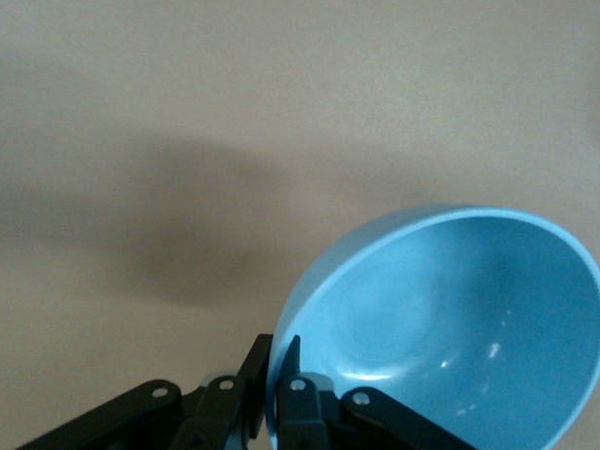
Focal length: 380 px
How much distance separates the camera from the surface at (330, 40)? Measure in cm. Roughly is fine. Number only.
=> 28
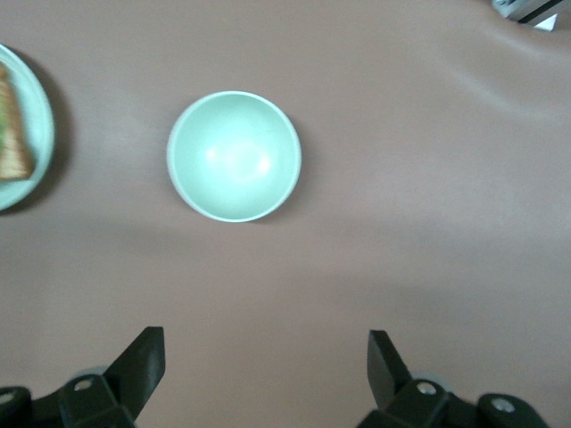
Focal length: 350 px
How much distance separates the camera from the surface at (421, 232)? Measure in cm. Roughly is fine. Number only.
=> 43
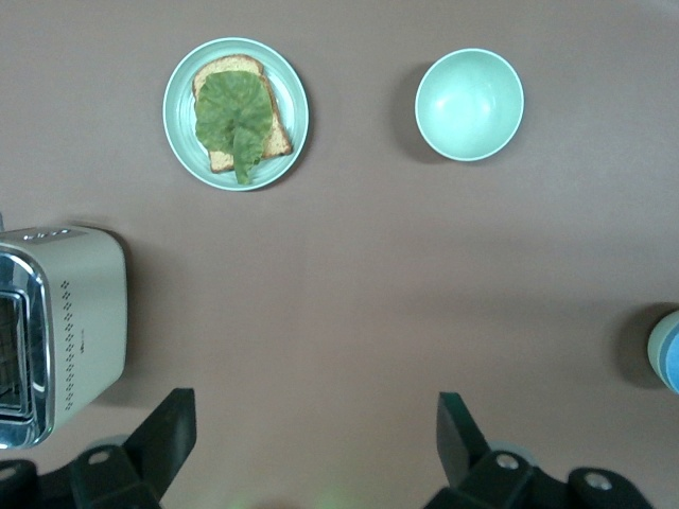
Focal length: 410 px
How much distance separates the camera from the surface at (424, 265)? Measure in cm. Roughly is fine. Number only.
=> 61
